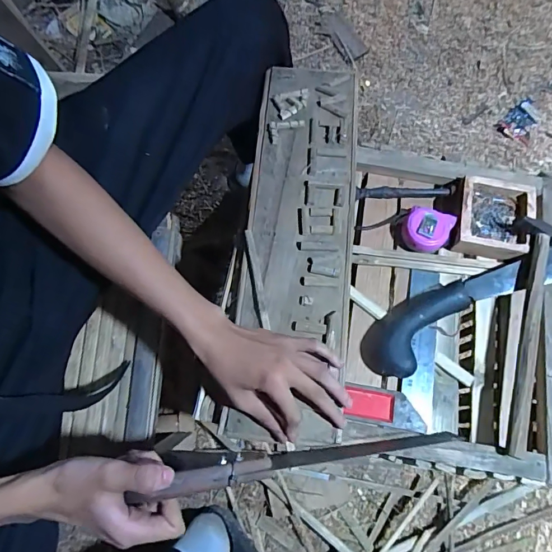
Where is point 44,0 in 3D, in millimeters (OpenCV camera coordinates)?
(-632, -752, 1152)

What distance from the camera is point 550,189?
22.65 inches

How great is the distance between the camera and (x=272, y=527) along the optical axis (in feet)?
2.613

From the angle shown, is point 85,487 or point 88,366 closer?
point 85,487

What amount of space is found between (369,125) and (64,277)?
2.806 ft

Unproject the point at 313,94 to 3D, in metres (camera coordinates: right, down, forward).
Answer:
(0.053, -0.254, 0.591)

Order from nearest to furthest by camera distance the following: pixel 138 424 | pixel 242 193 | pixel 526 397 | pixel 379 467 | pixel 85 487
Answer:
pixel 85 487 < pixel 526 397 < pixel 138 424 < pixel 379 467 < pixel 242 193

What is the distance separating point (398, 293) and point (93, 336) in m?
0.414

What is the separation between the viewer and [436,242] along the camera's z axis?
539 mm

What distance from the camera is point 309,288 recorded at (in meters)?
0.503

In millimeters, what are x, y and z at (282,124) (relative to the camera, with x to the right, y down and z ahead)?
(9, -208, 577)

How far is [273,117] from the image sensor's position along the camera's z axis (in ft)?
1.922

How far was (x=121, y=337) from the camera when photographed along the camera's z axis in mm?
572

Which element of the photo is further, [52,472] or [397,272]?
[397,272]

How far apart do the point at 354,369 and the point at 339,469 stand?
0.379 meters

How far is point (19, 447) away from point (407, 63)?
117.9 centimetres

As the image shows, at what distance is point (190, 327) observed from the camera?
0.432 meters

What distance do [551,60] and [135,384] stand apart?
51.01 inches

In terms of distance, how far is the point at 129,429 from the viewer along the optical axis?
21.00 inches

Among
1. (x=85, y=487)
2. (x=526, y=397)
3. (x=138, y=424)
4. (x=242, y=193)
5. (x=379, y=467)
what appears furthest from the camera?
(x=242, y=193)

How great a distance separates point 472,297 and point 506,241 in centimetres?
9.2

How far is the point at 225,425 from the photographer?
461mm

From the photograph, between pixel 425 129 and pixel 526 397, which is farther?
pixel 425 129
